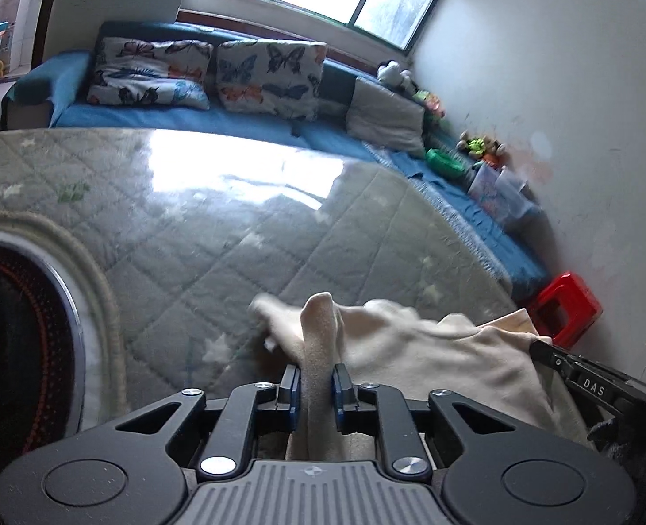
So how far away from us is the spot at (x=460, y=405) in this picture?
8.6 centimeters
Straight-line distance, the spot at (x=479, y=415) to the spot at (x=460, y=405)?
0.8 centimeters
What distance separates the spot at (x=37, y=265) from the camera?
17.3 centimeters
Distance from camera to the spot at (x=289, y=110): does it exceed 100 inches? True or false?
false
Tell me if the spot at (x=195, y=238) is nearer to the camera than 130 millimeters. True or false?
false
